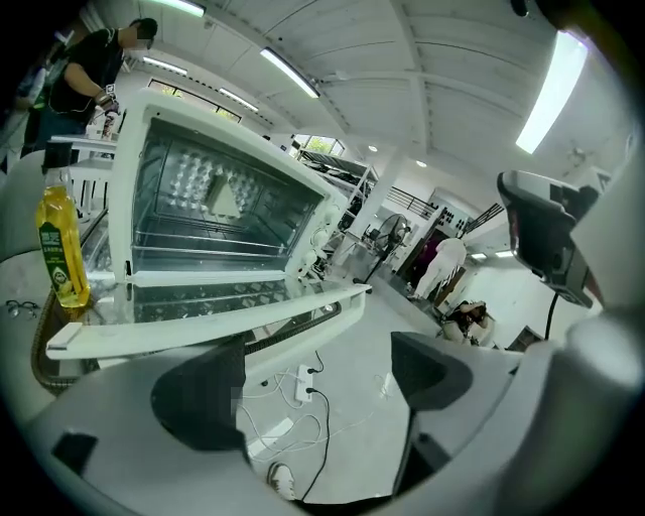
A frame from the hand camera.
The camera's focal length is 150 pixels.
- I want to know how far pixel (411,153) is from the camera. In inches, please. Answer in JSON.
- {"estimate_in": 87.1}
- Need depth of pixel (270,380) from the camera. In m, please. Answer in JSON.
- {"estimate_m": 0.644}
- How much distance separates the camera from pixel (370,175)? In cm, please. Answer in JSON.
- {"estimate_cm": 249.3}
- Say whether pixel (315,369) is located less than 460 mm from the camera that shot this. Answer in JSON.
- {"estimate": false}
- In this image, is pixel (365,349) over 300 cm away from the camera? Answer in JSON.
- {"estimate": false}
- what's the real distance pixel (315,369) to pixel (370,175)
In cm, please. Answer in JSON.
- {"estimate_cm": 295.4}
